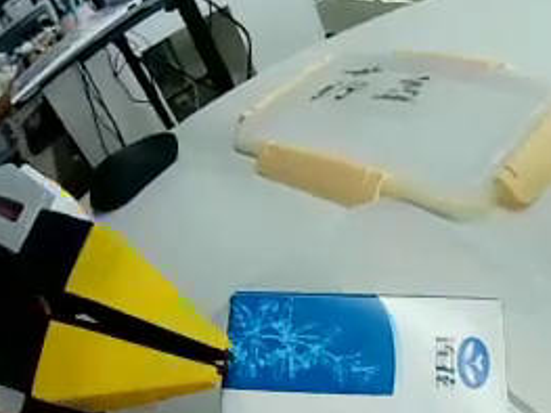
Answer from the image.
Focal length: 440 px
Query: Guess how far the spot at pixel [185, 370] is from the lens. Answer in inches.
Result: 3.9 inches
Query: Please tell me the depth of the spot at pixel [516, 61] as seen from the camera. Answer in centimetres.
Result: 34.7 centimetres
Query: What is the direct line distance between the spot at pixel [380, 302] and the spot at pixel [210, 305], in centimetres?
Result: 15.3 centimetres
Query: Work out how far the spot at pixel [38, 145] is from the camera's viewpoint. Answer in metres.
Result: 1.906 metres
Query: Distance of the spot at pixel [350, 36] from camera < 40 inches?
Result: yes
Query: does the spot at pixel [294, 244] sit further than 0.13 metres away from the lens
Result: yes
